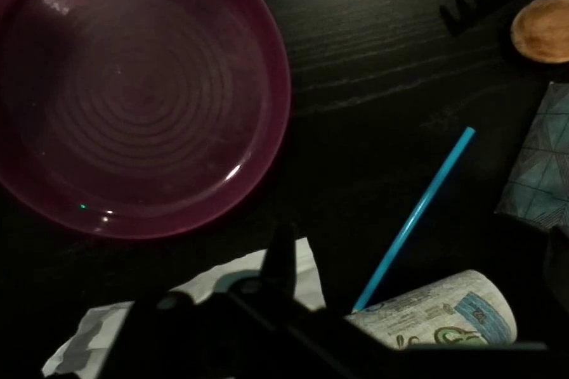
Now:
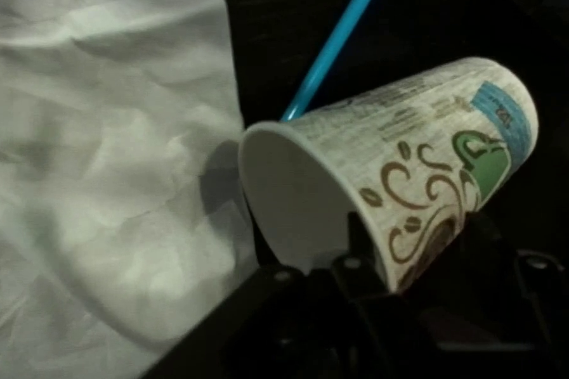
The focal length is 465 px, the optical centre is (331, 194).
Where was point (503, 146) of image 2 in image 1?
[478, 335]
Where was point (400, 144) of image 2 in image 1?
[398, 337]
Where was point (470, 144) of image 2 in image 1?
[448, 335]
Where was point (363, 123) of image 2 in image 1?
[380, 323]
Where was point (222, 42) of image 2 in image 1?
[312, 279]
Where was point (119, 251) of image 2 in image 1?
out of view
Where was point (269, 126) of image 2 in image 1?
hidden
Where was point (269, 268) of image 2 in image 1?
on the gripper
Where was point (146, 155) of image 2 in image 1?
hidden
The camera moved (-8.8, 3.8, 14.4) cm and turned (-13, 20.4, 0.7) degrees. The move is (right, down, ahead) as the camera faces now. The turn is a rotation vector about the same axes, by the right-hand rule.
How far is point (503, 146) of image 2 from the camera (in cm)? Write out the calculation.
Same point in image 1: (478, 335)
Lens distortion: small
Corrected for the turn = (478, 335) rotated by (13, -20.4, -0.7) degrees = (306, 220)
Shift in x = 306 - 503 = -197 px
Pixels from centre = 306 - 331 = -25 px
Depth = (focal length * move right - pixels from centre * move ahead) / shift = (465 * (-8.8) - (-25) * 14.4) / (-197) = (-4092 - (-360)) / (-197) = -3732 / (-197) = 18.9 cm
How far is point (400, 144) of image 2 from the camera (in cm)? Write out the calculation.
Same point in image 1: (398, 337)
Lens distortion: small
Corrected for the turn = (398, 337) rotated by (13, -20.4, -0.7) degrees = (231, 227)
Shift in x = 231 - 400 = -169 px
Pixels from centre = 231 - 331 = -100 px
Depth = (focal length * move right - pixels from centre * move ahead) / shift = (465 * (-8.8) - (-100) * 14.4) / (-169) = (-4092 - (-1440)) / (-169) = -2652 / (-169) = 15.7 cm
